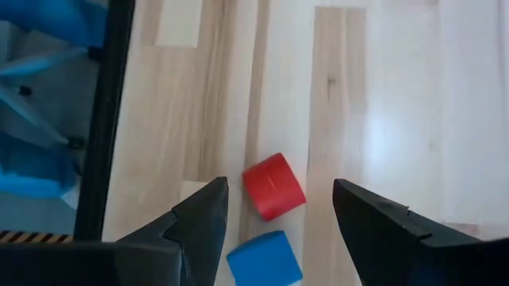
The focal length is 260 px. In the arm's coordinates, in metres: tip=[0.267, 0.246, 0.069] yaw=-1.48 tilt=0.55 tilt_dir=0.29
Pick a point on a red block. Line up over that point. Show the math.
Red block: pixel (273, 185)
Going straight down, the gripper lands at: (284, 189)
Error right in the picture ≈ -0.007 m
Error up in the picture ≈ 0.002 m
Picture right, in the arm's axes = (cos(yaw), sin(yaw)) = (cos(-1.48), sin(-1.48)) = (0.091, -0.996)
Picture up, in the arm's axes = (-sin(yaw), cos(yaw)) = (0.996, 0.091)
Move = error right × picture right + error up × picture up = -0.007 × (0.091, -0.996) + 0.002 × (0.996, 0.091) = (0.001, 0.007) m
Target = tip + move = (0.267, 0.246) + (0.001, 0.007) = (0.268, 0.253) m
Length of the move = √(0.001² + 0.007²) = 0.007 m
Lined up before moving (within 0.02 m)? 0.007 < 0.02, so yes
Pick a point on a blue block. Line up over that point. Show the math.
Blue block: pixel (264, 258)
Going straight down, the gripper lands at: (284, 189)
Error right in the picture ≈ -0.013 m
Error up in the picture ≈ -0.041 m
Picture right, in the arm's axes = (cos(yaw), sin(yaw)) = (cos(-1.48), sin(-1.48)) = (0.091, -0.996)
Picture up, in the arm's axes = (-sin(yaw), cos(yaw)) = (0.996, 0.091)
Move = error right × picture right + error up × picture up = -0.013 × (0.091, -0.996) + (-0.041) × (0.996, 0.091) = (-0.042, 0.009) m
Target = tip + move = (0.267, 0.246) + (-0.042, 0.009) = (0.225, 0.255) m
Length of the move = √((-0.042)² + 0.009²) = 0.043 m
Lined up before moving (within 0.02 m)? 0.043 ≥ 0.02, so no
